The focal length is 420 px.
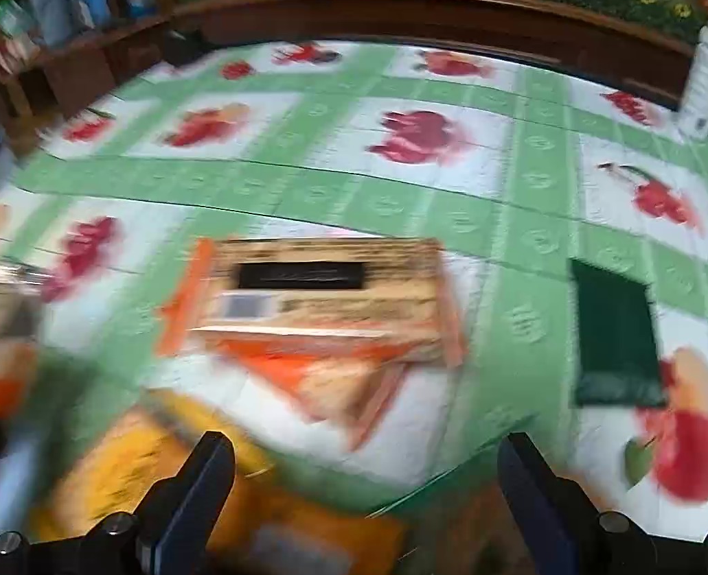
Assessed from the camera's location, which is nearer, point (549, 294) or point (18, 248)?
point (549, 294)

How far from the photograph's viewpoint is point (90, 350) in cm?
21.2

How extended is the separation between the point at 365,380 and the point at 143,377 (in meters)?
0.119

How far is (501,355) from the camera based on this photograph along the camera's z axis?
0.628ft

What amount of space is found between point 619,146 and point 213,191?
1.141 feet

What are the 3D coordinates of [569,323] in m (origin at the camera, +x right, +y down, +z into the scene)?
(0.112, 0.017, 0.200)

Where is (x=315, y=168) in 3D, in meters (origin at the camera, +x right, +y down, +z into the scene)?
(-0.028, -0.088, 0.304)

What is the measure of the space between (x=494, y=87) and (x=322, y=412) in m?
0.375

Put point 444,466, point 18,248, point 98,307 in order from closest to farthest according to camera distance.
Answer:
point 444,466 → point 98,307 → point 18,248

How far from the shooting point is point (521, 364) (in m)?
0.187

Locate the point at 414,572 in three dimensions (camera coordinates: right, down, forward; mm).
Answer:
(22, 106, 132)

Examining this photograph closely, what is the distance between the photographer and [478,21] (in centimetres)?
91.4

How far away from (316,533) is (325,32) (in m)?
1.257

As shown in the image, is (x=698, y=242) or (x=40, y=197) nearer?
(x=698, y=242)

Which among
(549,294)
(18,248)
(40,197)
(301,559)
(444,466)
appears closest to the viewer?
(301,559)

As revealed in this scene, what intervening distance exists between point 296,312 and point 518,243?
146 millimetres

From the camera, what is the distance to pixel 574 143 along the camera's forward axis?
315 mm

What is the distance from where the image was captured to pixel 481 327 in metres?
0.203

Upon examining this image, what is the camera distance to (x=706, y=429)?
0.150m

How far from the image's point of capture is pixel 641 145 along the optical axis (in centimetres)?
31.8

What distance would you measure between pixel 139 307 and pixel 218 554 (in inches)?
6.46

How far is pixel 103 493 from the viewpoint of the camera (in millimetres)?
139

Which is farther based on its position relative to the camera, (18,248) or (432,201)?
(18,248)
